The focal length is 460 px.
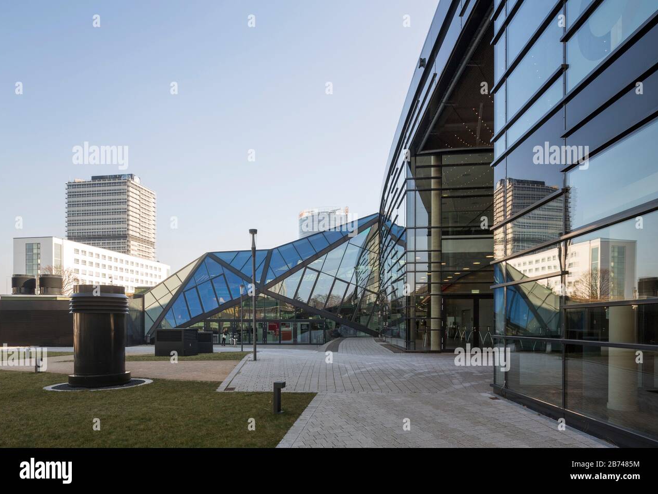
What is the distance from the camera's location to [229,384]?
12.6 metres

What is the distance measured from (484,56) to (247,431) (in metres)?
11.7

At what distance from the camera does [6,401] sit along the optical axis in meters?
10.1

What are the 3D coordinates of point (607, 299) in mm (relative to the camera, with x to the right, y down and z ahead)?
(4297, 815, 7176)

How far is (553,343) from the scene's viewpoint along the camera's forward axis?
8649mm

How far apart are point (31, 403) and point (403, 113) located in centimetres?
1848

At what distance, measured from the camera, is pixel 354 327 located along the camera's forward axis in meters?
33.3

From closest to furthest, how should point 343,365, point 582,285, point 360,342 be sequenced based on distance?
point 582,285, point 343,365, point 360,342

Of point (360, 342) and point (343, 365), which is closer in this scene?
point (343, 365)

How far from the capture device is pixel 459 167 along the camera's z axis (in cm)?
2204

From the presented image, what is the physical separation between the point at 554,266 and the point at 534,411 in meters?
2.85

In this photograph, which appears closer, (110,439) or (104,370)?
(110,439)

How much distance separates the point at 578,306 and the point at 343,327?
25.9 metres

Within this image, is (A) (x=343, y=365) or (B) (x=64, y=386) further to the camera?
(A) (x=343, y=365)

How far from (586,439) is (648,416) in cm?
99

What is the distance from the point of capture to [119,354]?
41.4 ft

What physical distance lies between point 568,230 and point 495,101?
471cm

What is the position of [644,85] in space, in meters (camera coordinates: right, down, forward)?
(4.36, -2.23, 6.41)

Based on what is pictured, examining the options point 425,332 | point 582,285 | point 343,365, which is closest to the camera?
point 582,285

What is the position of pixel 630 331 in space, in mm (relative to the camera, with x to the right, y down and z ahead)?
(4315, 1205, 6637)

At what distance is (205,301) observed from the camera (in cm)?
3392

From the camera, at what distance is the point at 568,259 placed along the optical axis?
841 cm

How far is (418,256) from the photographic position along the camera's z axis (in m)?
22.5
